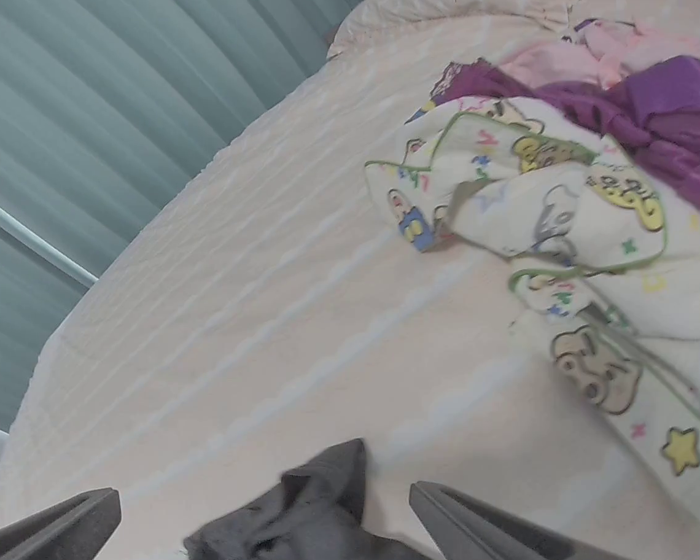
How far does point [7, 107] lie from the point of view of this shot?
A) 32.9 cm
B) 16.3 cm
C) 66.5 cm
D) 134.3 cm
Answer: C)
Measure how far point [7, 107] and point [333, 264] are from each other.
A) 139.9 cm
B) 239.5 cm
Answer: A)
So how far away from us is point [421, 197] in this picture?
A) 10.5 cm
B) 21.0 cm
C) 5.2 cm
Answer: B)
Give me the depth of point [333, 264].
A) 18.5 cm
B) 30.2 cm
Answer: B)
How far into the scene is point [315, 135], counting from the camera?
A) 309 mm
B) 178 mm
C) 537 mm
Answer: C)
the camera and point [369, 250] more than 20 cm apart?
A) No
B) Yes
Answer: B)
